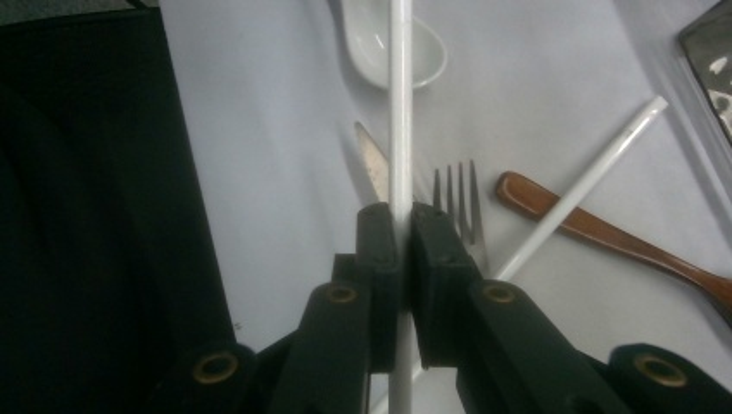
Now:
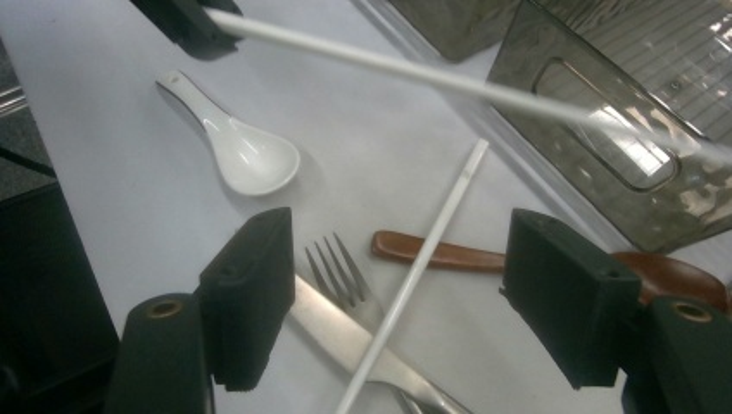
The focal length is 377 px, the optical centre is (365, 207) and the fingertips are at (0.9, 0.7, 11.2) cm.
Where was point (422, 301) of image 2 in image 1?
[535, 265]
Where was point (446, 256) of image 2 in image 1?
[578, 224]
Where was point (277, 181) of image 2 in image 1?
[411, 80]
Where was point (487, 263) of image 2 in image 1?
[624, 247]
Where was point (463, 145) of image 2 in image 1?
[631, 98]
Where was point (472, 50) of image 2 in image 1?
out of view
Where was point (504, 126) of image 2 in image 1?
[689, 87]
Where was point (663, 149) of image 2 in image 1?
out of view
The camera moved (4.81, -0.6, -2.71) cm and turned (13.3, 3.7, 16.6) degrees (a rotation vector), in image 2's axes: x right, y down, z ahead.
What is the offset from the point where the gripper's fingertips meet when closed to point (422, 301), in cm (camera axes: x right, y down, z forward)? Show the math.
Same point in image 1: (535, 265)
Lens distortion: small
Corrected for the turn = (535, 265) rotated by (-13.3, -3.7, -16.6) degrees = (536, 305)
Shift in x = 536 - 422 = 114 px
Pixels from centre = 536 - 365 = 171 px
Depth = (focal length · move right - pixels from centre · move ahead) / shift = (377 · 4.81 - 171 · (-2.71)) / 114 = (1813.37 - (-463.41)) / 114 = 2276.78 / 114 = 20.0 cm
Right of the camera = (x - centre x) · depth / focal length = (422 - 365) · 20.0 / 377 = 3.0 cm
Down from the camera = (y - centre y) · depth / focal length = (301 - 207) · 20.0 / 377 = 5.0 cm
From the fingertips = (right, down, depth) - fingertips = (3.0, 5.0, 20.0) - (0.9, 0.7, 11.2) = (2.1, 4.3, 8.8) cm
Between the fingers? no
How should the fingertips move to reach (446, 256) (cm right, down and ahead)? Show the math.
Same point in image 1: (578, 224)
Lens distortion: small
Corrected for the turn = (578, 224) rotated by (-13.3, -3.7, -16.6) degrees = (559, 252)
Shift in x = 559 - 446 = 113 px
Pixels from centre = 559 - 365 = 194 px
Depth = (focal length · move right - pixels from centre · move ahead) / shift = (377 · 4.81 - 194 · (-2.71)) / 113 = (1813.37 - (-525.74)) / 113 = 2339.11 / 113 = 20.7 cm
Right of the camera = (x - centre x) · depth / focal length = (446 - 365) · 20.7 / 377 = 4.4 cm
Down from the camera = (y - centre y) · depth / focal length = (256 - 207) · 20.7 / 377 = 2.7 cm
From the fingertips = (right, down, depth) - fingertips = (4.4, 2.7, 20.7) - (0.9, 0.7, 11.2) = (3.5, 2.0, 9.5) cm
Between the fingers? no
